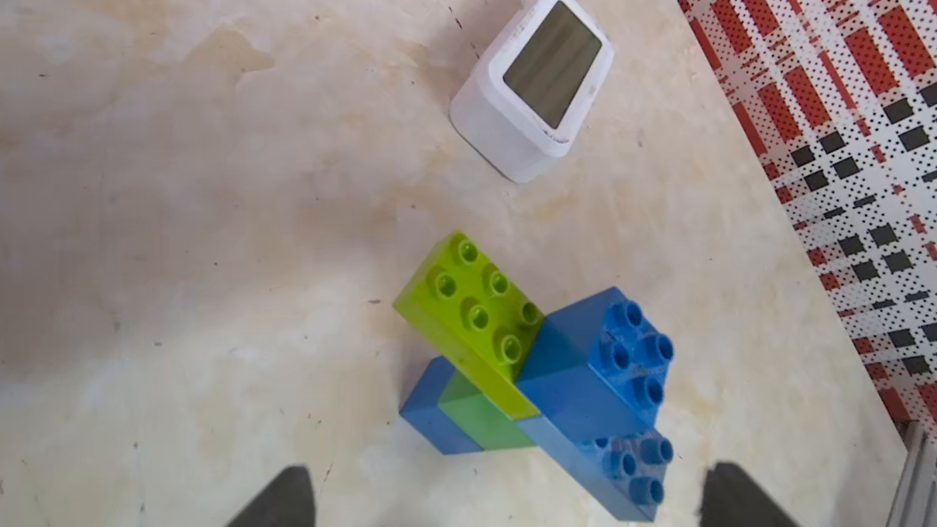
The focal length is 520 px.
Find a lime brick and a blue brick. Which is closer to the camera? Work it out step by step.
Lime brick: pixel (461, 302), depth: about 18.6 cm
Blue brick: pixel (600, 356), depth: about 16.3 cm
Depths: 16.3 < 18.6
Closer: blue brick
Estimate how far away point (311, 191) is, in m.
0.271
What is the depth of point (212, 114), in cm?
25.5
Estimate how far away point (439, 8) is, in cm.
37.7
